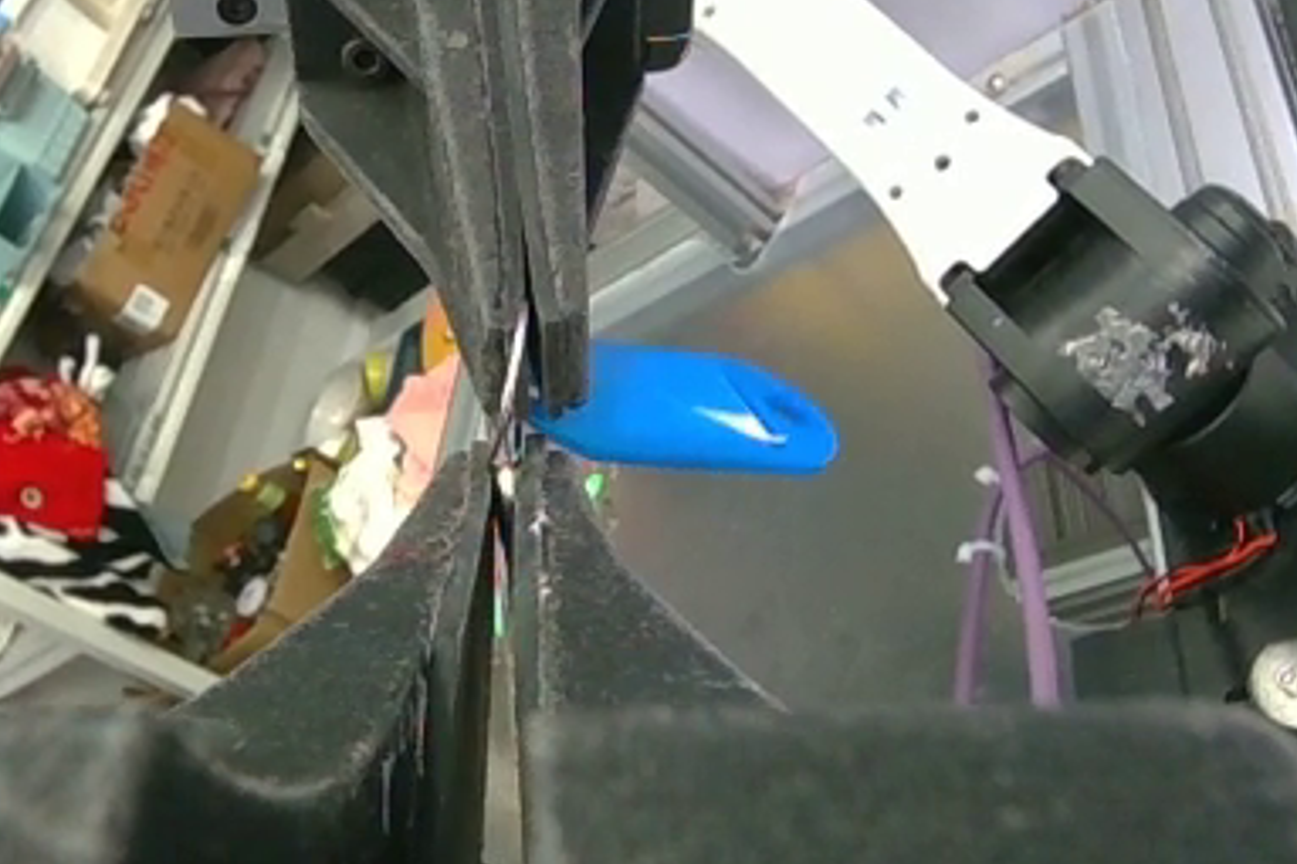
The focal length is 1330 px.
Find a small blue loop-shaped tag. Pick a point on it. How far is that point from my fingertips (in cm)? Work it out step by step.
Where the fingertips would meet: at (510, 481), depth ≈ 14.9 cm
Small blue loop-shaped tag: at (672, 408), depth ≈ 14.7 cm
Ahead = object depth - fingertip depth = 14.7 - 14.9 = -0.2 cm
Right of the fingertips ≈ 1.8 cm
Down from the fingertips ≈ -0.8 cm
Straight-line distance = √(ahead² + right² + down²) = √((-0.2)² + 1.8² + (-0.8)²) = 2.0 cm
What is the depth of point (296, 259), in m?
2.907
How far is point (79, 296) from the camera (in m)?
2.144
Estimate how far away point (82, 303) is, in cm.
215.6
